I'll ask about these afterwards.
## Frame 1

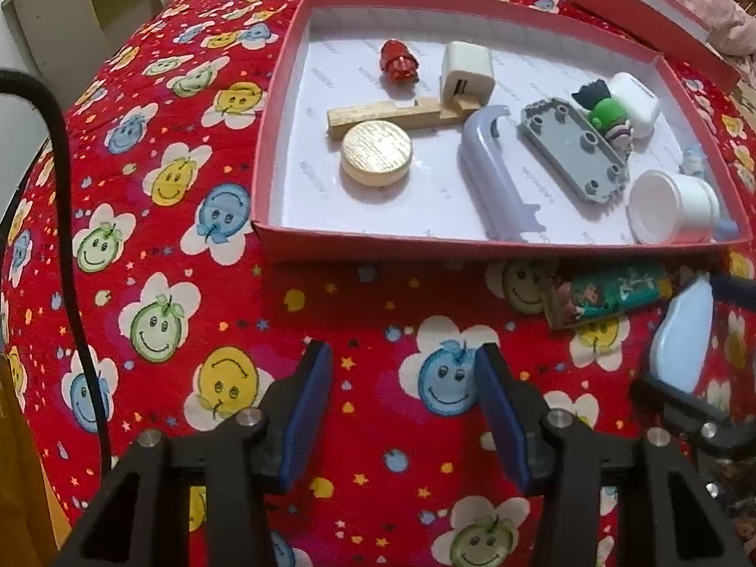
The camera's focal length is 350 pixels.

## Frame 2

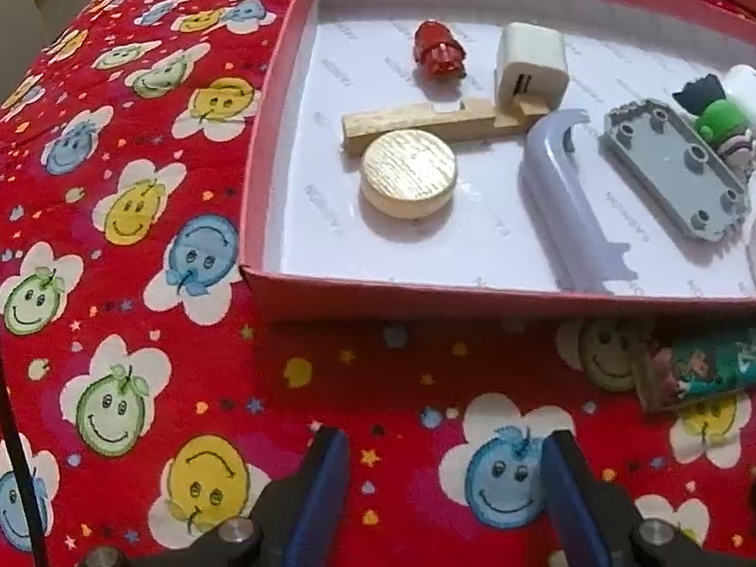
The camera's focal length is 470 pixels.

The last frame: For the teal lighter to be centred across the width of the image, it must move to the left.
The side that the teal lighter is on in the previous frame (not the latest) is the right.
